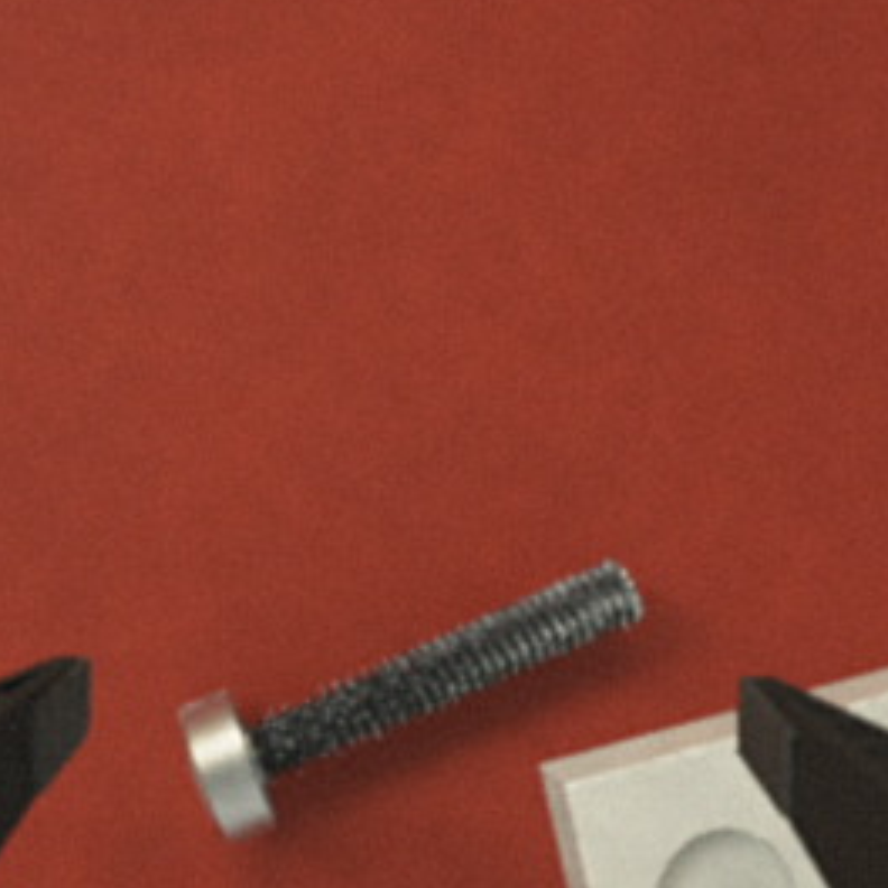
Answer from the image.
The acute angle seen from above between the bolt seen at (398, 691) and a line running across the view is 22°.
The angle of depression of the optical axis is 79°.
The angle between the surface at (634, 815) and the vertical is 90°.
